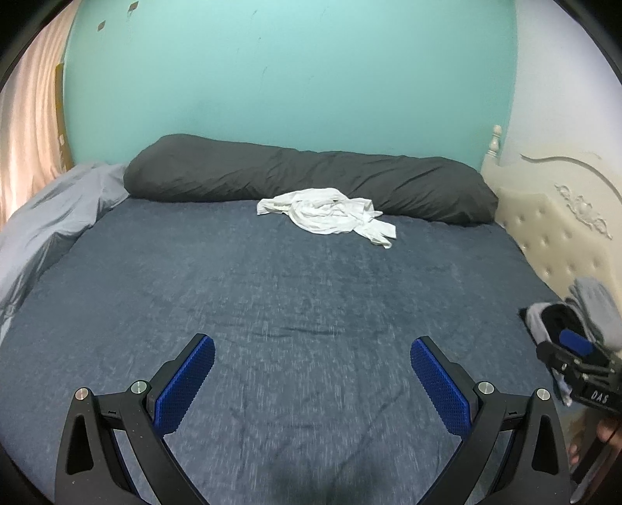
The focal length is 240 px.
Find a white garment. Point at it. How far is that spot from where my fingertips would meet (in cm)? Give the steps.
Where the fingertips would meet: pixel (310, 326), depth ≈ 13.1 cm
White garment: pixel (331, 214), depth ≈ 88.2 cm
Forward = object depth − fingertip depth = 88.2 − 13.1 = 75.1 cm
Right of the fingertips ≈ 7.4 cm
Down from the fingertips ≈ -21.9 cm
Total distance = √(forward² + right² + down²) = √(75.1² + 7.4² + (-21.9)²) = 78.6 cm
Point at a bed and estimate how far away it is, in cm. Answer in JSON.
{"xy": [292, 311], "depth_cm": 54.3}
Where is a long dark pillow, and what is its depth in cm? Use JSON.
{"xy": [303, 175], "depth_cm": 91.5}
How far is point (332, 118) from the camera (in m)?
0.97
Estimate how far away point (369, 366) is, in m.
0.45
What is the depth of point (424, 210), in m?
0.96
